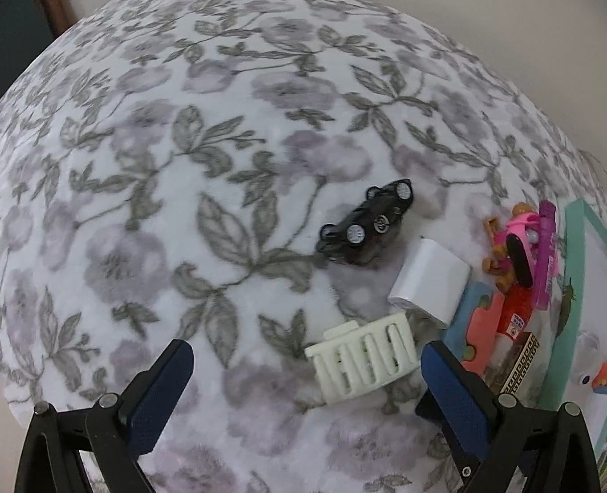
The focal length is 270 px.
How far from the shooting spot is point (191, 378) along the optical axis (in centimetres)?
14.3

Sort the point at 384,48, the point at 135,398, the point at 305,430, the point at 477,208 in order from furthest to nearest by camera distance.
1. the point at 384,48
2. the point at 477,208
3. the point at 305,430
4. the point at 135,398

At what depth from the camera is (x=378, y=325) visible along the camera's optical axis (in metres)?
0.118

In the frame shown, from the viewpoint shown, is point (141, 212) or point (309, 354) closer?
point (309, 354)

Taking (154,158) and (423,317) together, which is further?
(154,158)

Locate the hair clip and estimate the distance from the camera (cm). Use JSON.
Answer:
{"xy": [362, 360], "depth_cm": 11.5}

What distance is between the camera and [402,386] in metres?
0.154

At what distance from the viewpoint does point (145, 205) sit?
0.560ft

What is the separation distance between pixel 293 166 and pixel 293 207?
0.104ft

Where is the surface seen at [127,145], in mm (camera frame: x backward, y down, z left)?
(-183, -87, 146)

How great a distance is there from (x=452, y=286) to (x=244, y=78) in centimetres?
23.6

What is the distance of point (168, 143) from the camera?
0.609 ft

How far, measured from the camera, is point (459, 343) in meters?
0.148

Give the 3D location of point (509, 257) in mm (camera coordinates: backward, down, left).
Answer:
(-162, 6, -154)

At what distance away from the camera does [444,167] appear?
0.203 metres

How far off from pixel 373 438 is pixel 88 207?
0.269m

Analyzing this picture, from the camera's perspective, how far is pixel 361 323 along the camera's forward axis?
16.3cm

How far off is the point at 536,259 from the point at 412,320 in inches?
4.12
